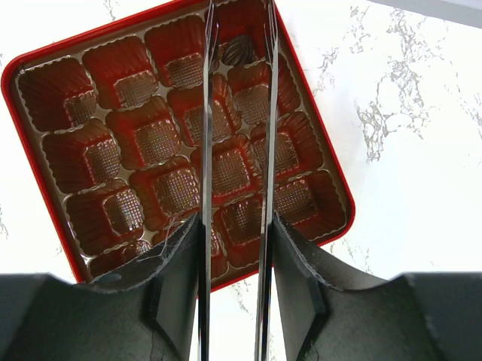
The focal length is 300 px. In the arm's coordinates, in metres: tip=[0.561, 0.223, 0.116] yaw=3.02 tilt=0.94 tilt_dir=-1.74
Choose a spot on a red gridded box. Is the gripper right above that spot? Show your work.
Red gridded box: at (90, 150)
Going straight down, the gripper lands at: (229, 214)
Gap right in the picture ≈ -0.110 m
Gap up in the picture ≈ 0.052 m
Picture right, in the arm's axes = (cos(yaw), sin(yaw)) = (cos(3.02), sin(3.02)) = (-0.993, 0.121)
Picture up, in the arm's axes = (-sin(yaw), cos(yaw)) = (-0.121, -0.993)
Move = gap right × picture right + gap up × picture up = -0.110 × (-0.993, 0.121) + 0.052 × (-0.121, -0.993) = (0.103, -0.065) m
Target = tip + move = (0.561, 0.223) + (0.103, -0.065) = (0.664, 0.158) m
Distance to move = √(0.103² + (-0.065)²) = 0.122 m
Lined up (within 0.02 m)? 0.122 ≥ 0.02, so no
